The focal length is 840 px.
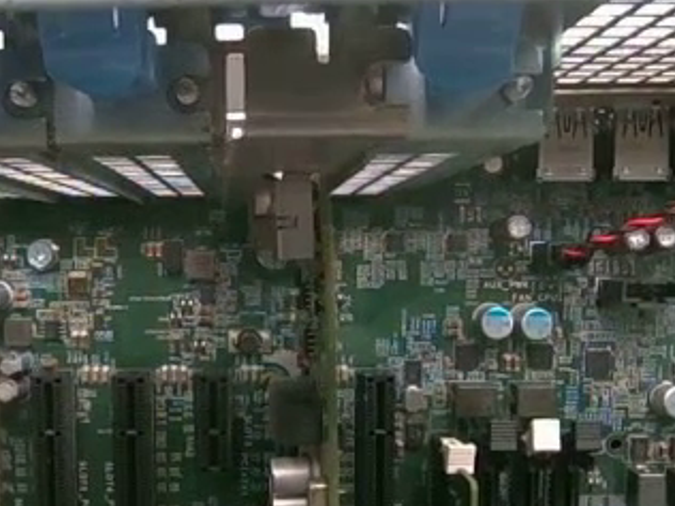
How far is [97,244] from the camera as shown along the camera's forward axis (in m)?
0.209

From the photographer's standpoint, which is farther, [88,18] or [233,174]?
[233,174]

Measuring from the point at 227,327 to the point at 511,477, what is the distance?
8.2 cm

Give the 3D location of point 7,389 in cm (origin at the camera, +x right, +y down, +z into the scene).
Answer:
(-8.0, 3.3, 19.6)

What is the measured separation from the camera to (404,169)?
0.473 ft

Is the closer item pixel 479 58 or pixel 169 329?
pixel 479 58

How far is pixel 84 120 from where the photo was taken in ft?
0.337

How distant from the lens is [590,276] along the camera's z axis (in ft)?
0.724

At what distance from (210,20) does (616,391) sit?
16.1 cm

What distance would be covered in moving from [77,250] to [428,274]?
8.9 centimetres

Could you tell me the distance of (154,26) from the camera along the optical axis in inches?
3.93

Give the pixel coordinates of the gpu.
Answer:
(323, 430)

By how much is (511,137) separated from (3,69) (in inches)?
2.49

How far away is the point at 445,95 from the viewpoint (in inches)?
4.18

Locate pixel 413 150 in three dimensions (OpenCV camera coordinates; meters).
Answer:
(0.010, -0.014, 0.117)

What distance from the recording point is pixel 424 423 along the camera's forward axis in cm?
21.7

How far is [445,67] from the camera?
0.098 metres

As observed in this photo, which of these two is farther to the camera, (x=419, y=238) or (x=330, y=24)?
(x=419, y=238)

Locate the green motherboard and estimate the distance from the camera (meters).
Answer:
[148,285], 0.211 meters
